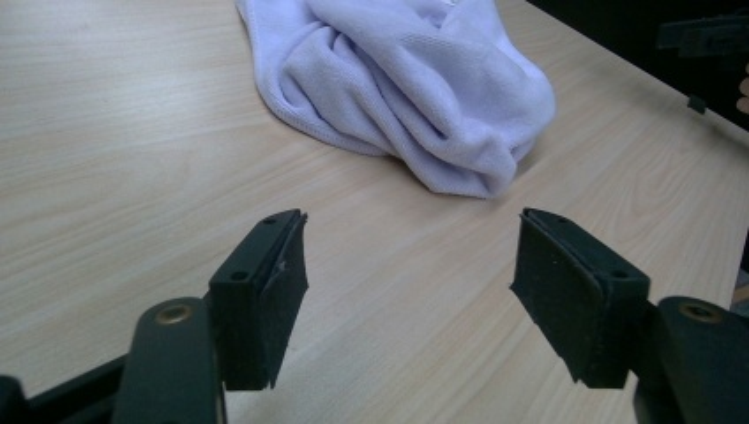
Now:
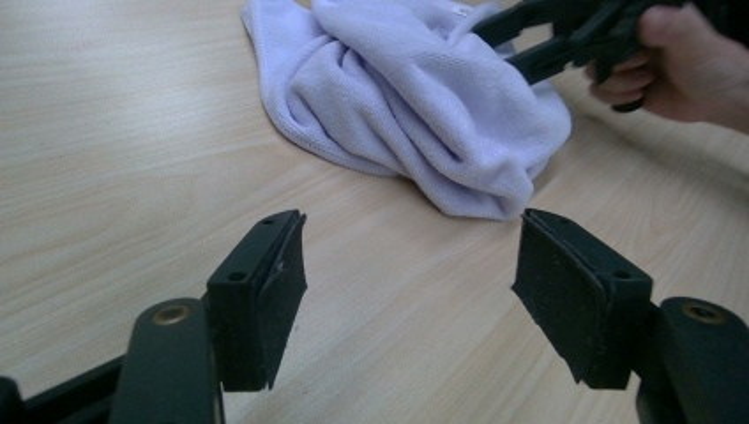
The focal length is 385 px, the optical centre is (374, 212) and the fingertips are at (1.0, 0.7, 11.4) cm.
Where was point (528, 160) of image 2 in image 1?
[512, 141]
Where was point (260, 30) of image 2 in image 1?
[254, 17]
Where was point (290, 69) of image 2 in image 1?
[283, 53]
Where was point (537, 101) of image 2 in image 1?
[521, 83]
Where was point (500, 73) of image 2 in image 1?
[485, 55]
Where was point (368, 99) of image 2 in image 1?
[357, 80]
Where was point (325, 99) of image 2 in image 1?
[317, 80]
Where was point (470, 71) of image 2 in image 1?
[455, 53]
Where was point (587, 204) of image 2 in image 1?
[571, 186]
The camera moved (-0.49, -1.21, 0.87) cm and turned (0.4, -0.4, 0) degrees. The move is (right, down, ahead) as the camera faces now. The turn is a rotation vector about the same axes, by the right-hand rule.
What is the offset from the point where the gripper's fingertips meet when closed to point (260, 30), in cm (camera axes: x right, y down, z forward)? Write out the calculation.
In image 1: (254, 17)
Lens distortion: small
Corrected for the turn = (254, 17) rotated by (-0.4, 0.4, 0) degrees = (257, 21)
Parallax in y = 21 - 30 = -9 px, too small to triangulate
Estimated depth ≈ 27.9 cm
Right of the camera = (x - centre x) × depth / focal length = (260 - 374) × 27.9 / 385 = -8.3 cm
Down from the camera = (y - centre y) × depth / focal length = (30 - 212) × 27.9 / 385 = -13.2 cm
Offset = (right, down, depth) - fingertips = (-8.3, -13.2, 27.9) - (1.0, 0.7, 11.4) = (-9.3, -13.9, 16.5) cm
Between the fingers? no
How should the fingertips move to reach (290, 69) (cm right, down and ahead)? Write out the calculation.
In image 1: (283, 53)
Lens distortion: small
Corrected for the turn = (283, 53) rotated by (-0.4, 0.4, 0) degrees = (286, 56)
Parallax in y = 56 - 69 = -13 px
Pixels from centre = 56 - 212 = -156 px
Depth = (focal length × move down - pixels from centre × move ahead) / parallax = (385 × (-1.21) - (-156) × 0.87) / (-13) = (-465.85 - (-135.72)) / (-13) = -330.13 / (-13) = 25.4 cm
Right of the camera = (x - centre x) × depth / focal length = (290 - 374) × 25.4 / 385 = -5.5 cm
Down from the camera = (y - centre y) × depth / focal length = (69 - 212) × 25.4 / 385 = -9.4 cm
Offset = (right, down, depth) - fingertips = (-5.5, -9.4, 25.4) - (1.0, 0.7, 11.4) = (-6.5, -10.1, 14.0) cm
Between the fingers? no
